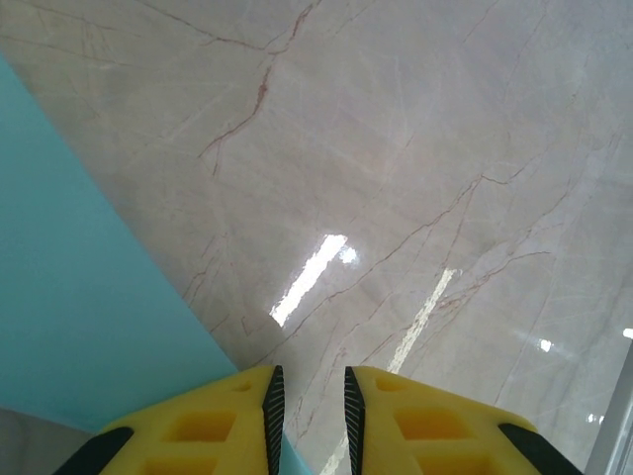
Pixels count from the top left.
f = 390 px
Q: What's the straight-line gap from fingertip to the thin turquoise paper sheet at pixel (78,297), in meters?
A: 0.054 m
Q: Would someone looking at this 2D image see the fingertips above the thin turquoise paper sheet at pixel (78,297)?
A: no
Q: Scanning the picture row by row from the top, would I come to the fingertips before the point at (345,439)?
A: yes
